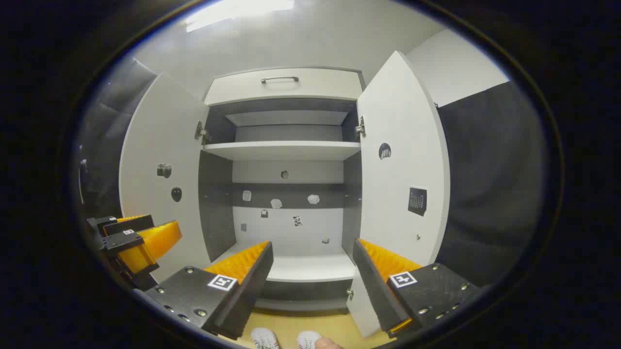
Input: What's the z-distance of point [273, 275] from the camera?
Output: approx. 429 mm
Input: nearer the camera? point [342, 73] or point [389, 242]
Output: point [389, 242]
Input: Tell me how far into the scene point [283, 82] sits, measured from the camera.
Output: approx. 433 mm
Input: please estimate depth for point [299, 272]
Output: approx. 470 mm
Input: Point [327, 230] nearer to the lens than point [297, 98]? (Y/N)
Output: N
